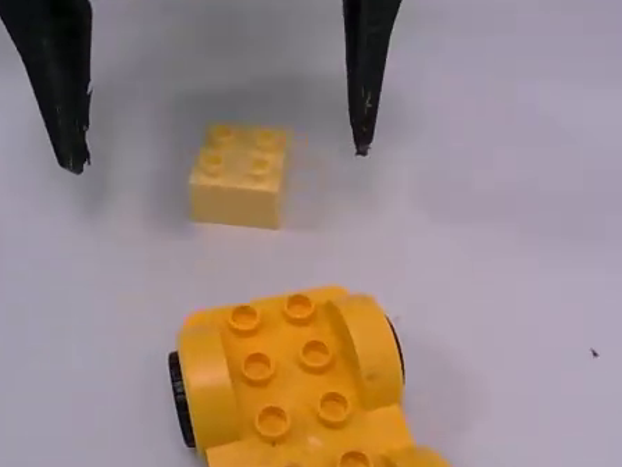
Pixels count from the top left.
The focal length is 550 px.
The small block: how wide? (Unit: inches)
Approximately 1.3 inches
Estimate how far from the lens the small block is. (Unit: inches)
Approximately 7.6 inches
